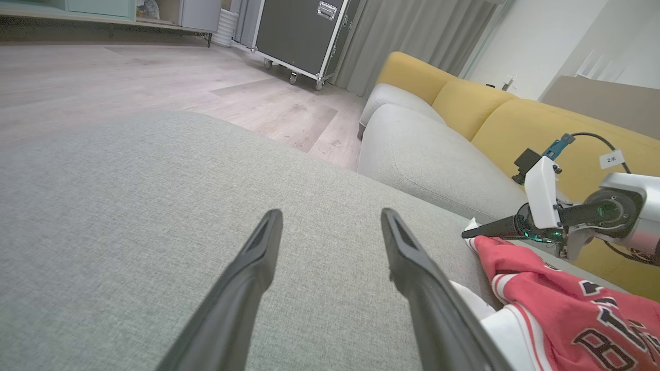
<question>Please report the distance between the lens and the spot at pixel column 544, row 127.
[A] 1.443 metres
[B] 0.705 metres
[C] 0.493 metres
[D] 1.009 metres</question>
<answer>D</answer>
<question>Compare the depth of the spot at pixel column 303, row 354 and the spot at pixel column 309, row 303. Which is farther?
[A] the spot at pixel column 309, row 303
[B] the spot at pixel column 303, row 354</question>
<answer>A</answer>
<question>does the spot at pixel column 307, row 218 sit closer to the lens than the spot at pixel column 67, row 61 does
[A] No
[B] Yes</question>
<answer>B</answer>
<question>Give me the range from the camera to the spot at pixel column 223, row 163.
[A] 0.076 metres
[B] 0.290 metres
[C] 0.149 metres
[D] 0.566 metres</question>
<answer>B</answer>
